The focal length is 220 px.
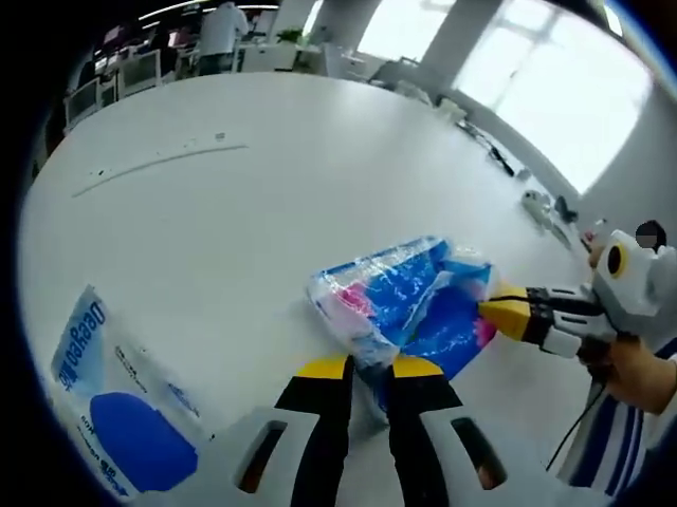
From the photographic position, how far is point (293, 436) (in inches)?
1.89

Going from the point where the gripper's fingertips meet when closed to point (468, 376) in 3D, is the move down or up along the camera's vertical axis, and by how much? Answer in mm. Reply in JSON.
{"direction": "down", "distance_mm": 44}

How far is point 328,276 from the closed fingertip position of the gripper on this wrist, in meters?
0.045

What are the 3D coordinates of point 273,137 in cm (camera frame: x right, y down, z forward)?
(-11.7, -16.6, 25.3)

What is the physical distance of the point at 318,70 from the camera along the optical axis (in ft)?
6.268

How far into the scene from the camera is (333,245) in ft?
0.600

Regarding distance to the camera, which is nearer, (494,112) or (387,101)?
(387,101)

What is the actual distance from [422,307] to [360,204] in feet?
0.429

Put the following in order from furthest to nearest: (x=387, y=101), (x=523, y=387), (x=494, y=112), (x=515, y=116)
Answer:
(x=494, y=112) → (x=515, y=116) → (x=387, y=101) → (x=523, y=387)

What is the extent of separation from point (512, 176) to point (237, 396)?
2.936ft

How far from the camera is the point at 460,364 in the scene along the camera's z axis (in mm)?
136

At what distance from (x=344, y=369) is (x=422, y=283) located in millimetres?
78

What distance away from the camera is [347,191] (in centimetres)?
23.0

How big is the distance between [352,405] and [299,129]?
13.51 inches

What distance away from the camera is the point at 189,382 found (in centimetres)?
8.9

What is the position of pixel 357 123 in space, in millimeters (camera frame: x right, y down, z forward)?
(-7, -261, 368)

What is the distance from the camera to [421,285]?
14.3 cm

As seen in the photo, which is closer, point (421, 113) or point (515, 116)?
point (421, 113)

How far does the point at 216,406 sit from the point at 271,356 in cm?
4.9

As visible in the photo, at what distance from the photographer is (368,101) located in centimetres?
51.2

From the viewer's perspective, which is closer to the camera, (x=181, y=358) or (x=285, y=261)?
(x=181, y=358)

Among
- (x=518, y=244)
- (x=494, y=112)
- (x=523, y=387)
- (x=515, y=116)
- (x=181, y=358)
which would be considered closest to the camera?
(x=181, y=358)

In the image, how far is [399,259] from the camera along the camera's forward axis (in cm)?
15.2

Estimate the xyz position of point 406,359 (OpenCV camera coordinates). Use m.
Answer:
(0.023, 0.048, 0.101)

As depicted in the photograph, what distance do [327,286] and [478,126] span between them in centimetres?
227.9

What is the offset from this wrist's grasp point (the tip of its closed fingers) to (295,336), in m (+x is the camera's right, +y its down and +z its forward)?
(-0.038, -0.003, 0.007)

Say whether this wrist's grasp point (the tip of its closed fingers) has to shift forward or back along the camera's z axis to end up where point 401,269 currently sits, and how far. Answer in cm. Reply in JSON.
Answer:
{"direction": "forward", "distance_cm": 2.2}
